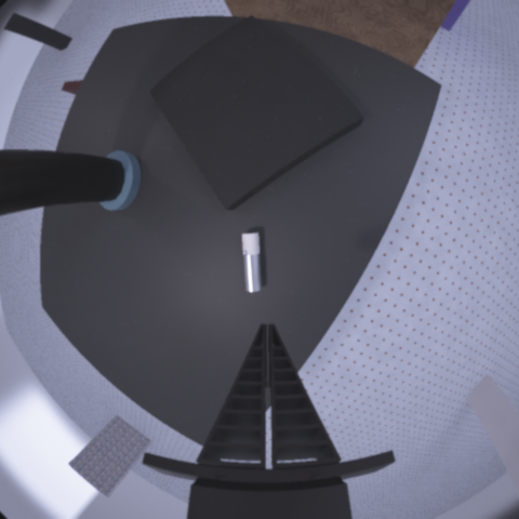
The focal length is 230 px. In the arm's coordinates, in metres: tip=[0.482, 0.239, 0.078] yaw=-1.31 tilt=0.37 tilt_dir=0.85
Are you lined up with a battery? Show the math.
Battery: pixel (252, 262)
Going straight down, the gripper lands at: (290, 278)
Error right in the picture ≈ -0.040 m
Error up in the picture ≈ 0.021 m
Picture right, in the arm's axes = (cos(yaw), sin(yaw)) = (cos(-1.31), sin(-1.31)) = (0.258, -0.966)
Picture up, in the arm's axes = (-sin(yaw), cos(yaw)) = (0.966, 0.258)
Move = error right * picture right + error up * picture up = -0.040 * (0.258, -0.966) + 0.021 * (0.966, 0.258) = (0.010, 0.044) m
Target = tip + move = (0.482, 0.239) + (0.010, 0.044) = (0.492, 0.283) m
Length of the move = sqrt(0.010^2 + 0.044^2) = 0.045 m
Lined up (within 0.02 m)? 0.045 >= 0.02, so no
